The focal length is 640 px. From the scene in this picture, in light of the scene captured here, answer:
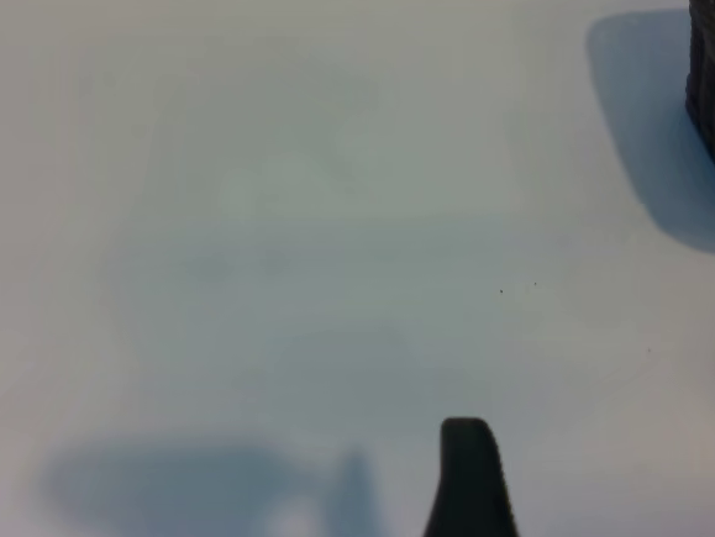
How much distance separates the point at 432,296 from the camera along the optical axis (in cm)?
34.5

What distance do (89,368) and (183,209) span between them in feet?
0.341

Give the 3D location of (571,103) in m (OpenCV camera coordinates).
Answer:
(0.139, -0.108, 0.414)

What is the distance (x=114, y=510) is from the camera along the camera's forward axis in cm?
29.2

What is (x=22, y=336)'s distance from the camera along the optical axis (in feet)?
1.099

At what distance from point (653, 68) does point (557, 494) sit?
293 mm

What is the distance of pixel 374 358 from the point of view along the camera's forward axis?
0.327 metres

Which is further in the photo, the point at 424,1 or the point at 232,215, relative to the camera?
the point at 424,1

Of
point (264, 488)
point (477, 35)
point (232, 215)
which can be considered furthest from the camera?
point (477, 35)

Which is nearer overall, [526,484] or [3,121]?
[526,484]

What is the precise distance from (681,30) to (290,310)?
1.116 ft

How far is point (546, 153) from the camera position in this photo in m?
0.394

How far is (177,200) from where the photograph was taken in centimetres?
37.8

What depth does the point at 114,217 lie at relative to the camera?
0.372 meters

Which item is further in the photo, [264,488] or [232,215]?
[232,215]

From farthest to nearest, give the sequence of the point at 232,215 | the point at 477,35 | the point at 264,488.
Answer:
the point at 477,35 → the point at 232,215 → the point at 264,488

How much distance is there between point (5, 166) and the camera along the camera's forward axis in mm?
392

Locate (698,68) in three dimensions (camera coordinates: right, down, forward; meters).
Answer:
(0.199, -0.117, 0.373)

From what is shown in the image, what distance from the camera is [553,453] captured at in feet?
0.995

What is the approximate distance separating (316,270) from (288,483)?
0.112m

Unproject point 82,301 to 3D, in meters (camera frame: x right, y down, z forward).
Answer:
(-0.148, 0.018, 0.345)

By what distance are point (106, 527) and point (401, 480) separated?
0.436ft

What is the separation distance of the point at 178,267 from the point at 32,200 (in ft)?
0.341
